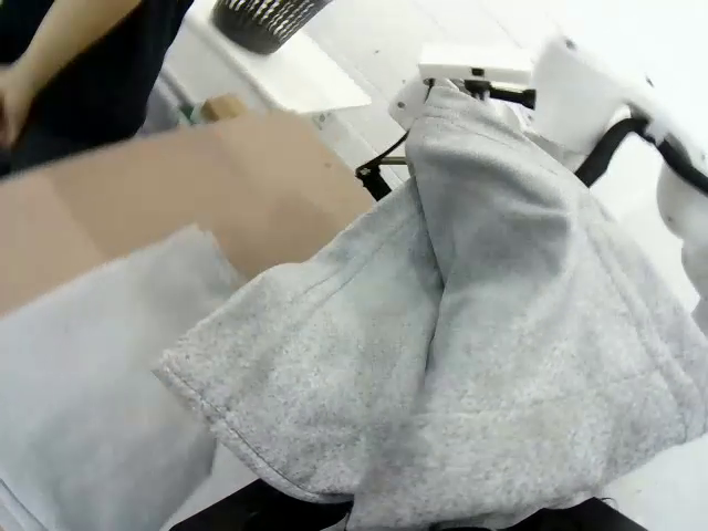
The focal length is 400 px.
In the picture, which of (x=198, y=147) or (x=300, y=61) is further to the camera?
(x=300, y=61)

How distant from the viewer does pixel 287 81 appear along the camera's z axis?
31.62 inches

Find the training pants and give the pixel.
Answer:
[476,365]

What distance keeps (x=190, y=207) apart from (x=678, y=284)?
2.002m

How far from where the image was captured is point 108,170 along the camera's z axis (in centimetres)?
35.4

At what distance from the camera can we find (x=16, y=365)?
0.672ft

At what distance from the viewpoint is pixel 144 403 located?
0.881 ft

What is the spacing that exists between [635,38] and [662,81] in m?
0.212

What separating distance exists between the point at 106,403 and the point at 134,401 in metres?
0.023

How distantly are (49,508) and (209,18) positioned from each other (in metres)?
0.930

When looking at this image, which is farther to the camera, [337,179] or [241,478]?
[337,179]

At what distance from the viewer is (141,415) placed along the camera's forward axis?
0.261m

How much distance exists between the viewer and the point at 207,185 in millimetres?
453

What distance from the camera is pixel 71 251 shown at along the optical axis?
28.4cm

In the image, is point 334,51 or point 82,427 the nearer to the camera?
point 82,427

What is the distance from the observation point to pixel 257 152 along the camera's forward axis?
566 mm

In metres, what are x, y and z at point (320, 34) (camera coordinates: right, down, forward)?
(-0.136, -0.992, 1.481)

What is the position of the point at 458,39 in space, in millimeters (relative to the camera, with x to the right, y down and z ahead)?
(413, -903, 1345)
